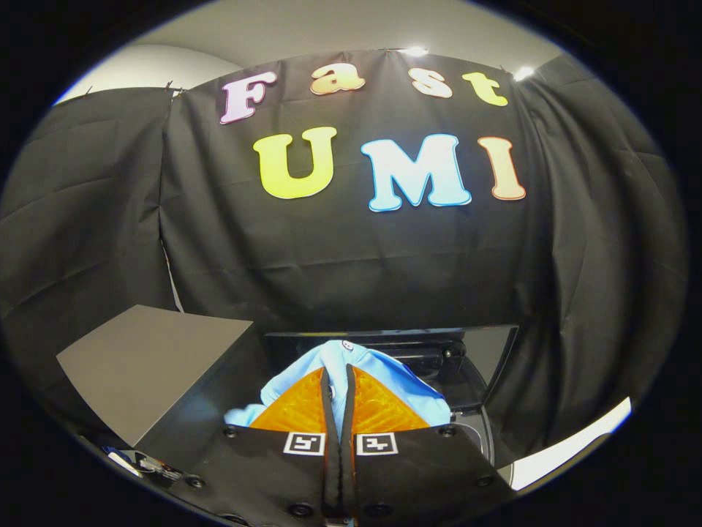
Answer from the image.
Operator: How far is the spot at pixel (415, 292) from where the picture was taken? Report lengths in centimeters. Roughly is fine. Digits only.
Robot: 85
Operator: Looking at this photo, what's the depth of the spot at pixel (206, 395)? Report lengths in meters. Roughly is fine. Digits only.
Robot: 0.21
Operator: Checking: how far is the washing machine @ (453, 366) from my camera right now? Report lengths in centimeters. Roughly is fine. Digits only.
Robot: 29
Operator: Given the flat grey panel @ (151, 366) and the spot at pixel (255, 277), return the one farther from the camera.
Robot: spot at pixel (255, 277)
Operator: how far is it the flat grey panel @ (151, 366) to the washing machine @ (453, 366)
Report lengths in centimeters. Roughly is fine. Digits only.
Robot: 43
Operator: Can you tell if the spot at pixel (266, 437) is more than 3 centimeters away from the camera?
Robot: yes
